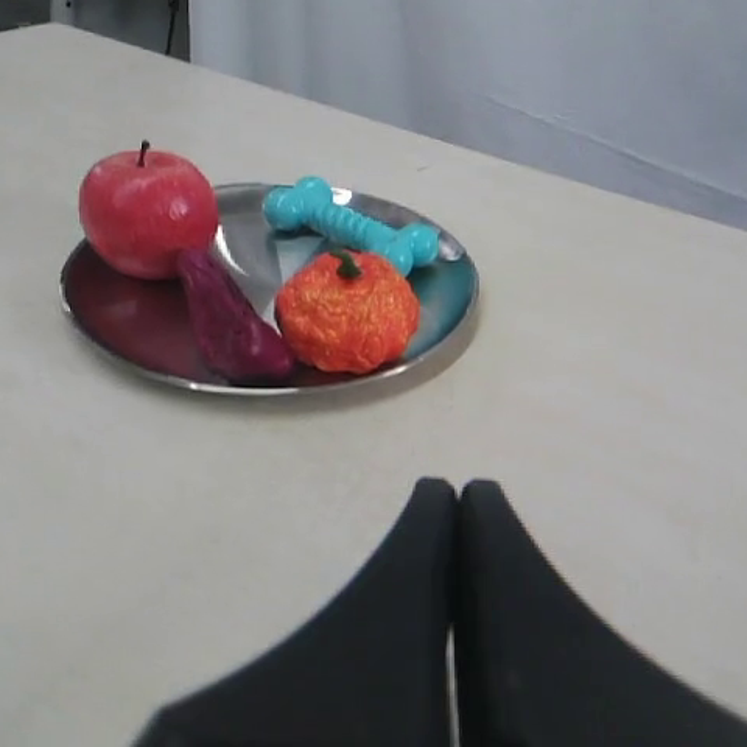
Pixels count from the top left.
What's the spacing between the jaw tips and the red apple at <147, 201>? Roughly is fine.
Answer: Approx. 404 millimetres
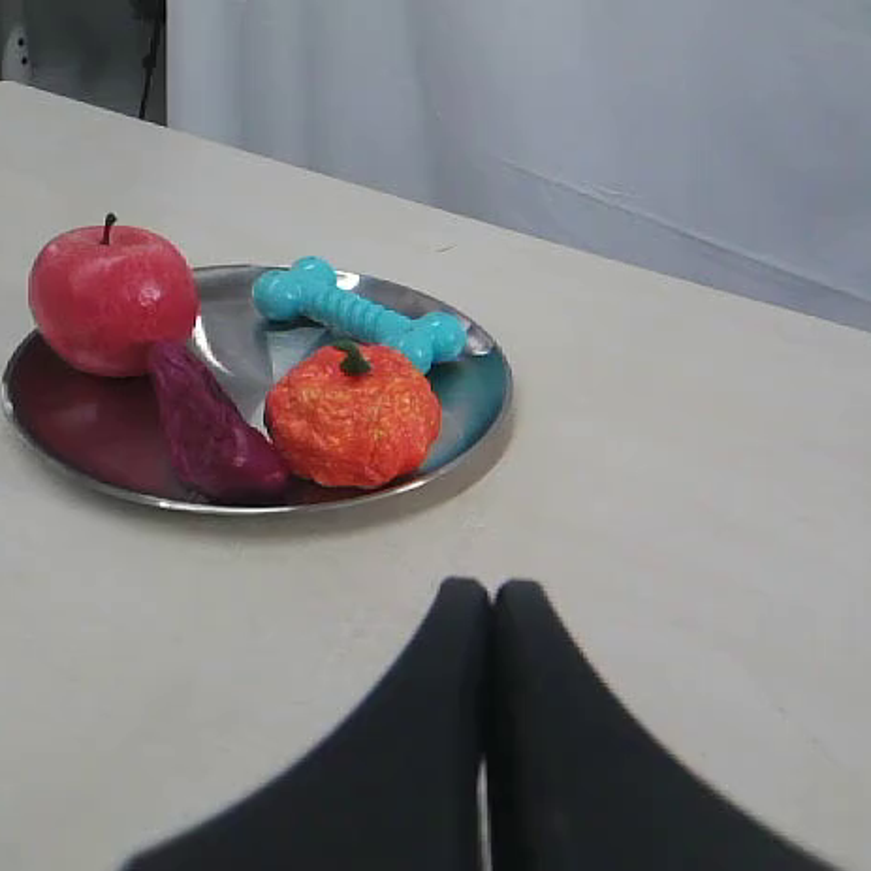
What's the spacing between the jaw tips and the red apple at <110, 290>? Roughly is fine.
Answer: Approx. 399 millimetres
